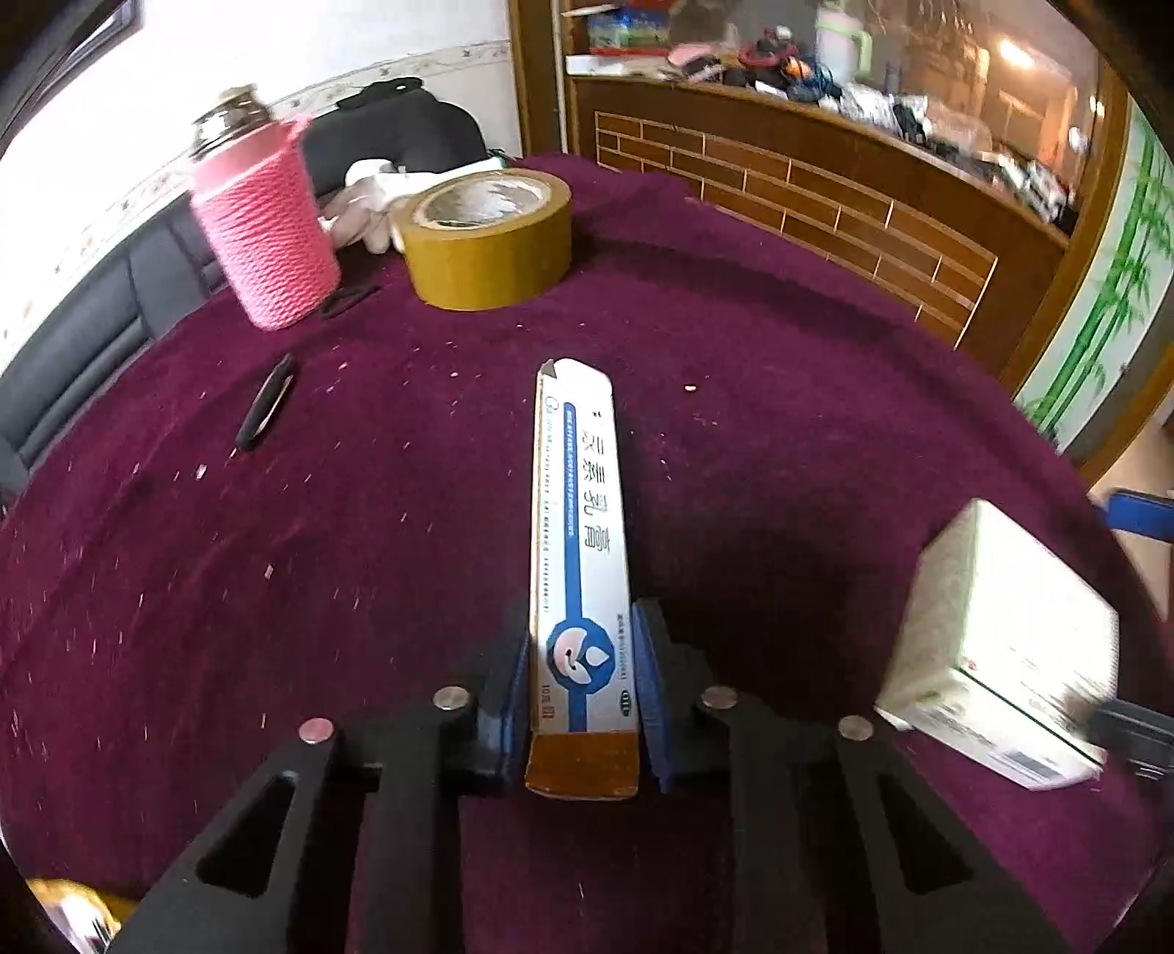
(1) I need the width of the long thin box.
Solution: In reality, the long thin box is 27 mm wide.
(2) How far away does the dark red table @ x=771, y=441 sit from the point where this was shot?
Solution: Judging by eye, the dark red table is 181 mm from the camera.
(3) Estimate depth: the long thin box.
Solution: The camera depth at the long thin box is 126 mm.
